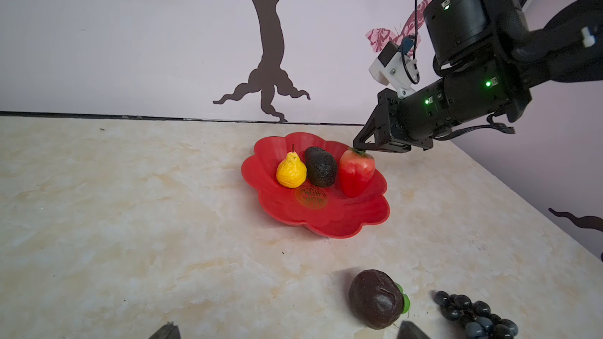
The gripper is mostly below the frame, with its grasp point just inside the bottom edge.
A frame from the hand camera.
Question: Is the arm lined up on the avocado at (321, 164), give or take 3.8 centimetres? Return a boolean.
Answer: False

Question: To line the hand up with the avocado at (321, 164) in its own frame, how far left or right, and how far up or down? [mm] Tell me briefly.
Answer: Move 67 millimetres right and 52 millimetres down.

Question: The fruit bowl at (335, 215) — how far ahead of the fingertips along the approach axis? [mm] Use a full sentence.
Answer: Counting only the direction the gripper points, the fruit bowl at (335, 215) is ahead of the jaw tips by 305 millimetres.

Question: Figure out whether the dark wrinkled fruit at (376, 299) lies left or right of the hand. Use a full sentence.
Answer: To bring the tool in line with the dark wrinkled fruit at (376, 299), nudge it right.

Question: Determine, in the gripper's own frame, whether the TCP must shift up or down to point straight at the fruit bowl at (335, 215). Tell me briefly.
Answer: Move down.

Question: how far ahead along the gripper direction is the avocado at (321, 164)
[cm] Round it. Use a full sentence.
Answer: The forward distance from the fingertips along the gripper's axis to the avocado at (321, 164) is 35 centimetres.

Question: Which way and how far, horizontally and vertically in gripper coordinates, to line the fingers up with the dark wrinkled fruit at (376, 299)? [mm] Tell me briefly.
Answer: Move the gripper 103 millimetres right and 125 millimetres down.

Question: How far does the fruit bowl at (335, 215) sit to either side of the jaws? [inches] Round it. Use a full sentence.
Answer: Seen from the wrist camera, the fruit bowl at (335, 215) is offset from the fingertips by 4 inches right.

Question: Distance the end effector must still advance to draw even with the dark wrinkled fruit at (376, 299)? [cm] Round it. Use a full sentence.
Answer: The forward offset of the dark wrinkled fruit at (376, 299) from the gripper's fingertips along the approach axis is 13 centimetres.

